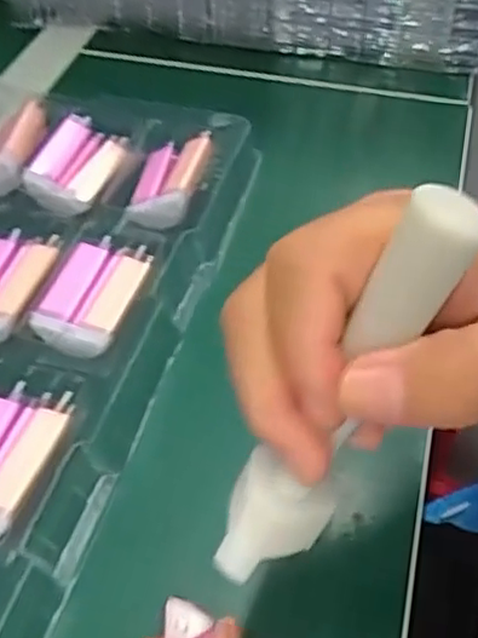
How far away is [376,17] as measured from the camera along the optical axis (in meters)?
0.531

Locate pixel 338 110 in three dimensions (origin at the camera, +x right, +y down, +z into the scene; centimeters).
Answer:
(7.7, -16.1, 56.0)

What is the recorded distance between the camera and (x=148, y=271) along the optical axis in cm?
39.6

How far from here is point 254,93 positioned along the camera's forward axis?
56.9 cm

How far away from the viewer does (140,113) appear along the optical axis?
0.487m

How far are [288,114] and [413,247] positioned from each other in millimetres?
445

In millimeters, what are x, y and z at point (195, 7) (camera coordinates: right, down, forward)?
(-32, -239, 568)

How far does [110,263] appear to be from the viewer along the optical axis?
0.402 m

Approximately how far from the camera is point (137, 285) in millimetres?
394

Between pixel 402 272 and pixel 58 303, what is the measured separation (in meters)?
0.257

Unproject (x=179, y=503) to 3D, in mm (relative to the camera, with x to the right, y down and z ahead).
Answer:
(-27, 86, 350)

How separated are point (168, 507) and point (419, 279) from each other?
0.725 feet

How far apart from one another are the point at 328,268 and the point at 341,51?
1.441 feet

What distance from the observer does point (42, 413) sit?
34.2cm

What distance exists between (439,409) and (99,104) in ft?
1.268

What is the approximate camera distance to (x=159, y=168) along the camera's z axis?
1.575 ft

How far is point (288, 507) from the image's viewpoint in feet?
0.686

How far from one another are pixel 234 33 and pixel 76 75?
12.9 centimetres
